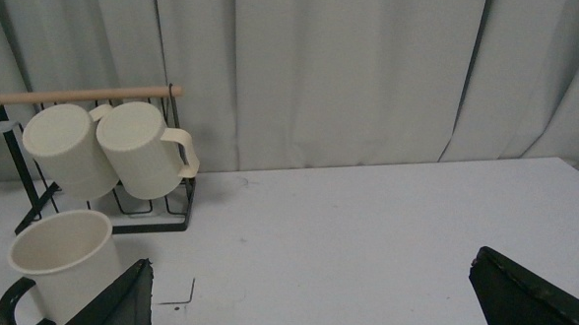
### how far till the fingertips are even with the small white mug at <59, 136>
About 312 mm along the axis.

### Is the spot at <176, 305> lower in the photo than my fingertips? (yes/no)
Yes.

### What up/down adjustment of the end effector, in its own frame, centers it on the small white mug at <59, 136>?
The gripper should go 109 mm down.

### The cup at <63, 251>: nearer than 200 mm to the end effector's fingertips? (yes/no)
no

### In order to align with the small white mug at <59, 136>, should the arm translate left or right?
Left!

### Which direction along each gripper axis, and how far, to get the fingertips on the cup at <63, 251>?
The gripper should go 229 mm left, 219 mm down and 250 mm forward.

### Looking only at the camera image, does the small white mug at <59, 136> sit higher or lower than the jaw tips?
The small white mug at <59, 136> is higher in the camera image.

